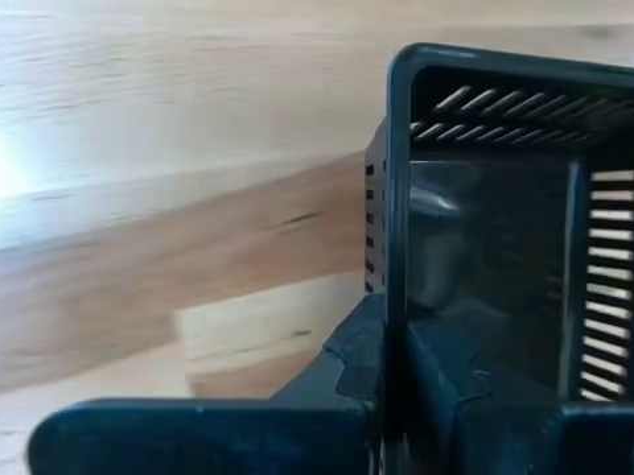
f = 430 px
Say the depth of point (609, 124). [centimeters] Approximately 12.9 cm.
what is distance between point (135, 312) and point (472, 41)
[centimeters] About 16.4 cm, straight-line.
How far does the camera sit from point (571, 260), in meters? About 0.168 m.
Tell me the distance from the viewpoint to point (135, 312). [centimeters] About 14.3 cm.
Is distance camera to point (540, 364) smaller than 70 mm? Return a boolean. False
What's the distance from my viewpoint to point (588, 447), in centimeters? About 3.4 cm from the camera.
